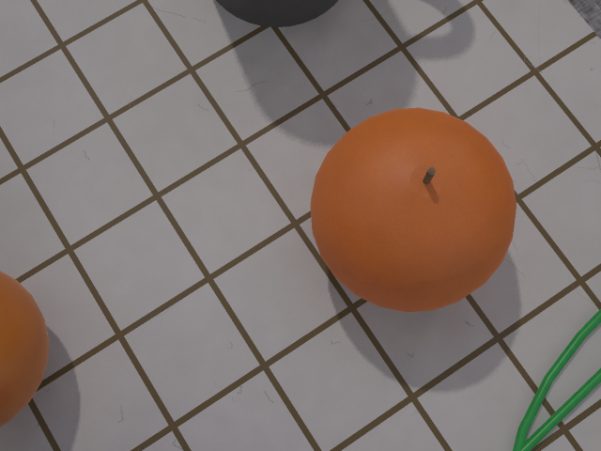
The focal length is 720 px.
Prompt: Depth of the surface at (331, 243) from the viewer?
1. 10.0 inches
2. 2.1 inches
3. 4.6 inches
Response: 1

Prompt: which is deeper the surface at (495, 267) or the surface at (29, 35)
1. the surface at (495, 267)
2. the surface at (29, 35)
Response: 2

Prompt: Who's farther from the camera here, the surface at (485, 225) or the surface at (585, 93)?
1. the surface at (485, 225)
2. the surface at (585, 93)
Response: 2

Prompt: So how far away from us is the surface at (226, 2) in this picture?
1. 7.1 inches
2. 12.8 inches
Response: 2

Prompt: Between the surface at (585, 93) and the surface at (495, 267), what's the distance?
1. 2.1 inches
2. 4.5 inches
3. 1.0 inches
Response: 2

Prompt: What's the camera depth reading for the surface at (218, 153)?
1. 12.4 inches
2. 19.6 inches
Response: 1

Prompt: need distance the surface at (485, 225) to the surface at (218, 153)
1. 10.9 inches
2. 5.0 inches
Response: 2

